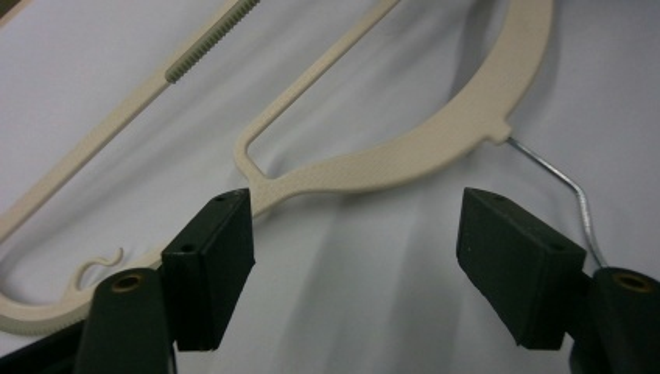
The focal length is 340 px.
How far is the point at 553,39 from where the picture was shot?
154 millimetres

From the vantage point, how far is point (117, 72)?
234mm

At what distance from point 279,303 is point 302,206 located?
40mm

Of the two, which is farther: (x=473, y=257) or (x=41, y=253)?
(x=41, y=253)

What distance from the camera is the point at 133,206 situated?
16.9 cm

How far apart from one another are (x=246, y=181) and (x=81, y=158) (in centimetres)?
11.7

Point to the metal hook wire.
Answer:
[586, 215]

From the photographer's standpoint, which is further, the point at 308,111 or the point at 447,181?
the point at 308,111

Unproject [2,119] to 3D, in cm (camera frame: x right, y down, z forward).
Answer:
(-23.8, -4.9, 24.3)

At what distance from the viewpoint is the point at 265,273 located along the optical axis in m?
0.133

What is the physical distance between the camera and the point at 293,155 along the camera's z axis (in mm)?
159

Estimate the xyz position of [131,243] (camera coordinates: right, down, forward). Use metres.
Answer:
(-0.094, 0.027, 0.158)

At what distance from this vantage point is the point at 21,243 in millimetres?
177

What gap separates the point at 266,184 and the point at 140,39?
18.5cm

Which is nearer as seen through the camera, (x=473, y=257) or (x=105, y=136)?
(x=473, y=257)

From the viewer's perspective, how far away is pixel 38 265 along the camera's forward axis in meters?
0.167

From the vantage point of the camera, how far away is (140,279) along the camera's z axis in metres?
0.066

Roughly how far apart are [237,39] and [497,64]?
6.27 inches
